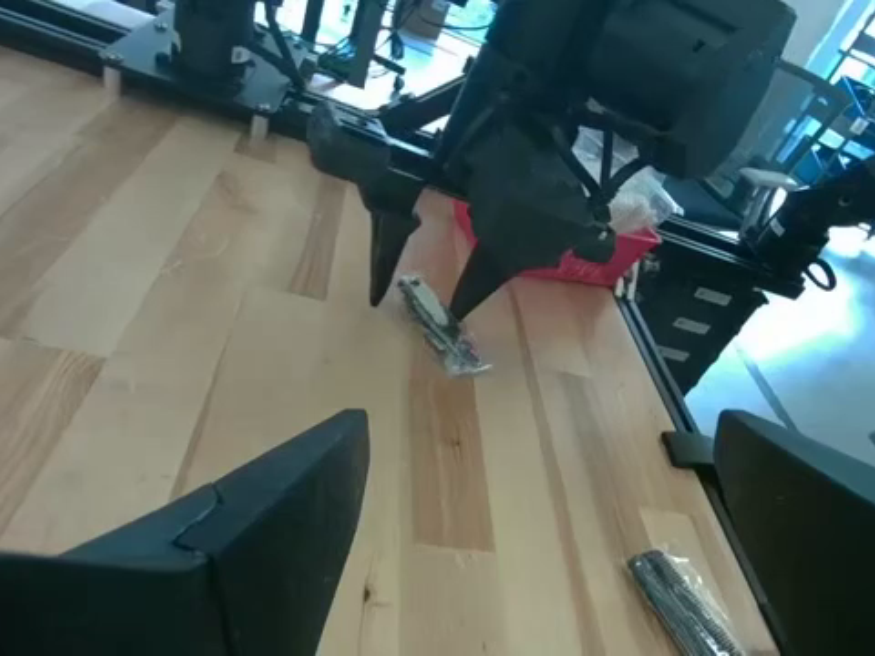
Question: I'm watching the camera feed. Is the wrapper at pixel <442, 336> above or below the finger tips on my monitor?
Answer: In the picture, the wrapper at pixel <442, 336> is above the finger tips.

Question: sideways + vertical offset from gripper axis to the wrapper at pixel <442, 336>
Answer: You'd move 4.6 cm left and 6.8 cm down.

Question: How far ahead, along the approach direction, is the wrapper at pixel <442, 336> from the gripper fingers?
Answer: About 24.0 cm, forward only.

